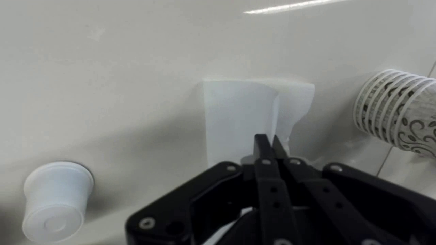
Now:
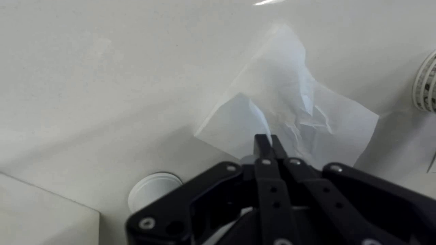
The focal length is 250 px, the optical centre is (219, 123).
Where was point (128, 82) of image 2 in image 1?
[28, 57]
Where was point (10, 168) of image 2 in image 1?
out of view
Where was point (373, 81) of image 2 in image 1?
[312, 95]
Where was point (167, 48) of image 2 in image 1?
[76, 26]
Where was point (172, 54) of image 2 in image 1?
[82, 34]
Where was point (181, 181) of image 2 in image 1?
[91, 173]
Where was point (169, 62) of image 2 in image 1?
[79, 42]
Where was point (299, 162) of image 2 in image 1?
on the gripper
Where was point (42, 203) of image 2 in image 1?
out of view
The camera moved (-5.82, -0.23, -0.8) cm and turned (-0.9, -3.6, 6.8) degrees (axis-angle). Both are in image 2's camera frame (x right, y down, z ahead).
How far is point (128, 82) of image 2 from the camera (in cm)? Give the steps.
Same point in image 1: (28, 57)
Lens distortion: small
Without the rotation = (28, 57) rotated by (0.9, 3.6, -6.8) degrees = (45, 77)
Parallax in x = 45 - 128 = -83 px
Pixels from centre = 45 - 219 = -174 px
Depth = (focal length * move right - pixels from centre * move ahead) / parallax = (250 * (-5.82) - (-174) * (-0.8)) / (-83) = (-1455 - 139.2) / (-83) = -1594.2 / (-83) = 19.2 cm
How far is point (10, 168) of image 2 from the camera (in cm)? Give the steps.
Same point in image 1: out of view, so can't triangulate
Depth by eye: about 18.2 cm
